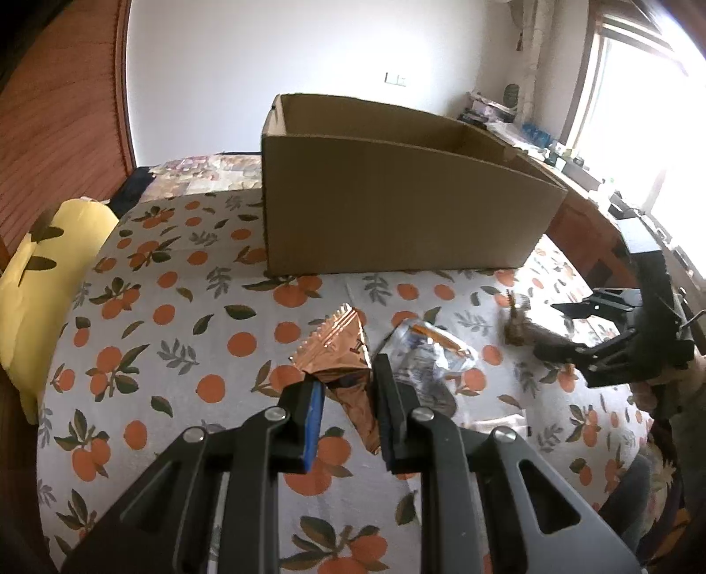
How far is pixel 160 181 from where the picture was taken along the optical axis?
0.739 meters

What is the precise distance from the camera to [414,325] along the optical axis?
210 mm

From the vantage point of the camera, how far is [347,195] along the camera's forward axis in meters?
0.179

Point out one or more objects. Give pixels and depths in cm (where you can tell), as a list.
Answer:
- silver pouch (430,358): 17.5 cm
- big open cardboard box (397,212): 20.0 cm
- copper foil packet (339,353): 10.3 cm
- yellow cushion (39,282)

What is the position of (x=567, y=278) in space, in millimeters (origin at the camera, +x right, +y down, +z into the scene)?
(328, -22, 316)

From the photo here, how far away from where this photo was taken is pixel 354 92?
4.972ft

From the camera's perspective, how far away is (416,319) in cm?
21.7

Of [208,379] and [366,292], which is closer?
[208,379]

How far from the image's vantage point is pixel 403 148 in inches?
6.18

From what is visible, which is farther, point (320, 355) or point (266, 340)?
point (266, 340)

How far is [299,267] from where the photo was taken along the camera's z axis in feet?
0.737

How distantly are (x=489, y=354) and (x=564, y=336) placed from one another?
0.287ft

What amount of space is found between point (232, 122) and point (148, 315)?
74.24 inches

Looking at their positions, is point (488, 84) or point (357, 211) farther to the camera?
point (488, 84)

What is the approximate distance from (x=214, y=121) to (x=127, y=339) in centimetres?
192.3

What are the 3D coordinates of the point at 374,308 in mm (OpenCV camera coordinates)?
(19, 13, 221)

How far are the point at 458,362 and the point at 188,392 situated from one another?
0.190 m

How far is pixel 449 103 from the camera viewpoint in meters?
1.657
